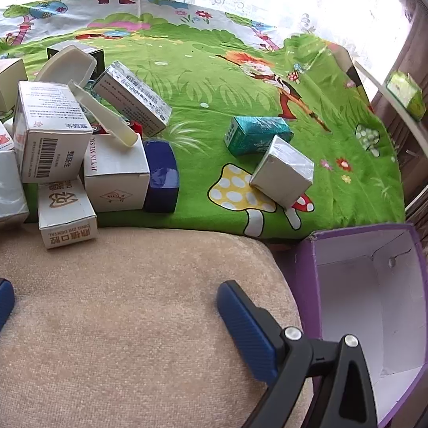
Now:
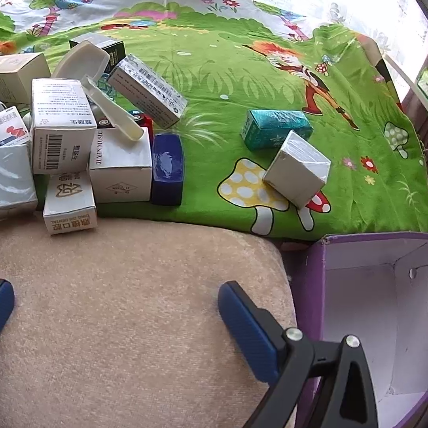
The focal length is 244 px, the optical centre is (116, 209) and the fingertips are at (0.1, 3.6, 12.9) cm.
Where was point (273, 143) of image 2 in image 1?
[257, 148]
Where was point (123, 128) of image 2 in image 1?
[116, 133]
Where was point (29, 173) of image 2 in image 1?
[18, 181]
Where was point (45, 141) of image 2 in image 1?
[38, 146]
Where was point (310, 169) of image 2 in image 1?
[297, 171]
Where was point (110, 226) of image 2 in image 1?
[109, 235]
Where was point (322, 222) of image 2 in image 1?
[308, 221]
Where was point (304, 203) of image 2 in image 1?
[291, 203]
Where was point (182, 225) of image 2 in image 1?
[179, 231]
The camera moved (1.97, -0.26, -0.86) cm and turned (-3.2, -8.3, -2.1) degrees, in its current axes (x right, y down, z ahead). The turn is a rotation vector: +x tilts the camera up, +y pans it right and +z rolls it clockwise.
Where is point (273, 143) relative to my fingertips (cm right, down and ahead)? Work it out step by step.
Match in image 1: (257, 148)
Lens distortion: too large to triangulate
Estimated depth ≈ 18.6 cm
Right of the camera ≈ 14.6 cm
Down from the camera ≈ -6.2 cm
From the fingertips = (right, down, depth) - fingertips = (14.6, -6.2, 18.6) - (0.1, 3.6, 12.9) = (14.5, -9.8, 5.7) cm
Would the fingertips close on that exact spot? no
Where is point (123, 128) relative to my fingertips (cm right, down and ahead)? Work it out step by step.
Match in image 1: (116, 133)
Lens distortion: small
Corrected for the turn = (116, 133) rotated by (3.2, 8.3, 2.1) degrees = (155, 117)
Shift in x = 155 - 123 = 32 px
Pixels from centre = 155 - 116 = 39 px
Depth = (focal length · move right - pixels from centre · move ahead) / shift = (244 · 1.97 - 39 · (-0.86)) / 32 = (480.68 - (-33.54)) / 32 = 514.22 / 32 = 16.1 cm
Right of the camera ≈ 0.5 cm
Down from the camera ≈ -5.6 cm
From the fingertips = (right, down, depth) - fingertips = (0.5, -5.6, 16.1) - (0.1, 3.6, 12.9) = (0.4, -9.2, 3.2) cm
Would the fingertips close on that exact spot? no
